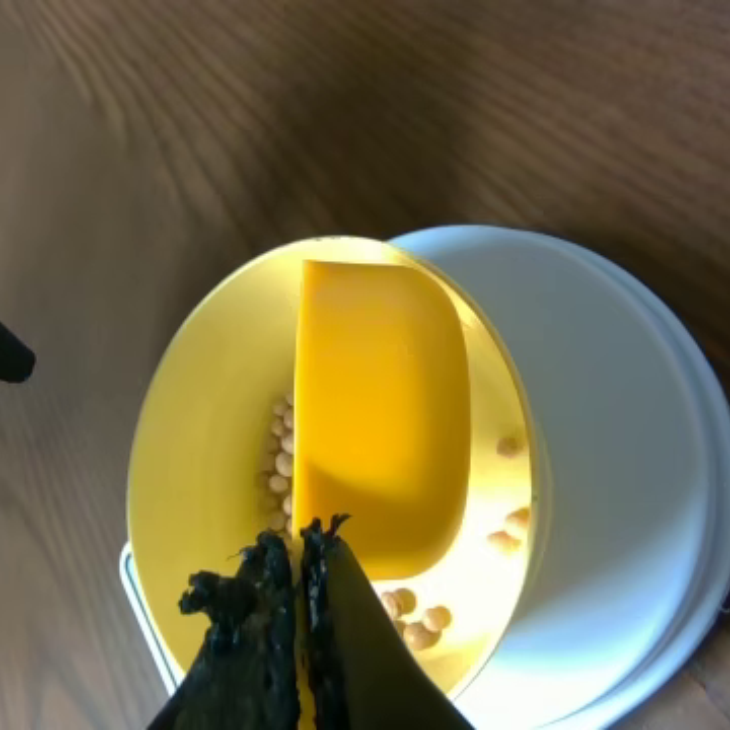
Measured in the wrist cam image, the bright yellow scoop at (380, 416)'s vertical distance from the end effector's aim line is 1.5 cm up.
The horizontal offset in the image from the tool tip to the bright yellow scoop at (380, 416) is 1.8 cm right.
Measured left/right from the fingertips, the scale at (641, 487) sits 8.3 cm right.
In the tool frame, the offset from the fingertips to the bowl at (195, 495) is 2.5 cm left, 4.8 cm down and 9.1 cm forward.
